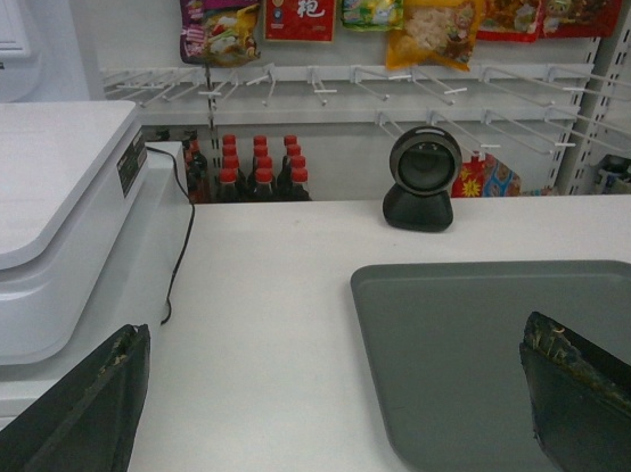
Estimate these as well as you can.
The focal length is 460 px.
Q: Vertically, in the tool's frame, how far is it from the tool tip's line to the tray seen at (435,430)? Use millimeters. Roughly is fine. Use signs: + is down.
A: 241
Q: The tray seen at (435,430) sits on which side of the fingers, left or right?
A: right
